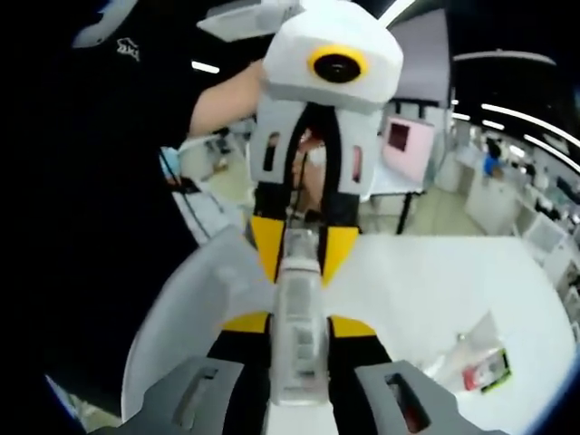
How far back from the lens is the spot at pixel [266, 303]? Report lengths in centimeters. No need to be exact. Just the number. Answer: 39
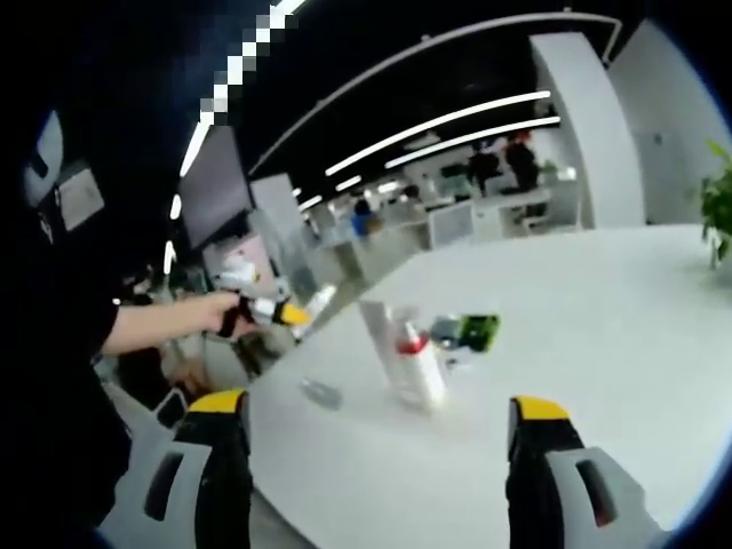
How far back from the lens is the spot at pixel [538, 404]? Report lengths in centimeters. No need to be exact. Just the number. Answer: 8
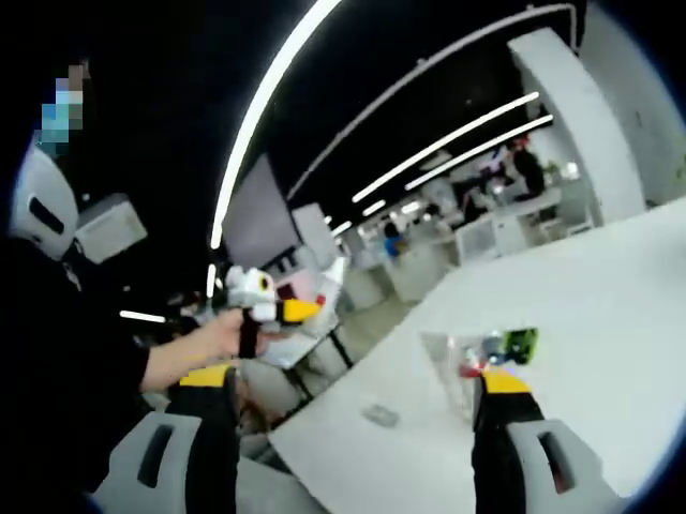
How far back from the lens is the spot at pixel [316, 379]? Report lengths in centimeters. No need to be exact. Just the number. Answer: 206
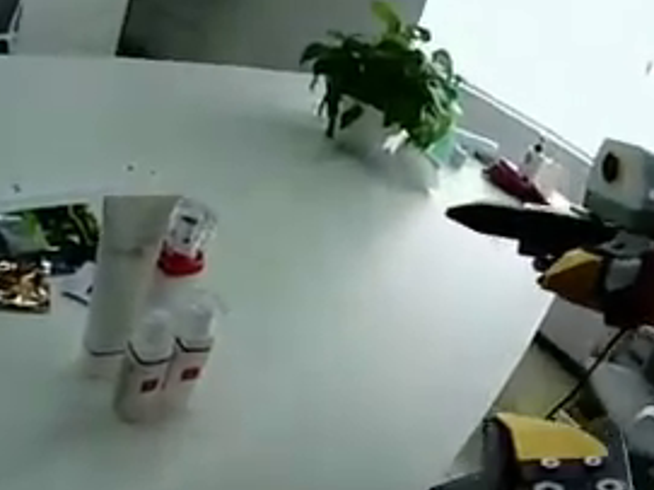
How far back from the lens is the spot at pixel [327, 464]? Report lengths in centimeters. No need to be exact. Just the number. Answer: 44
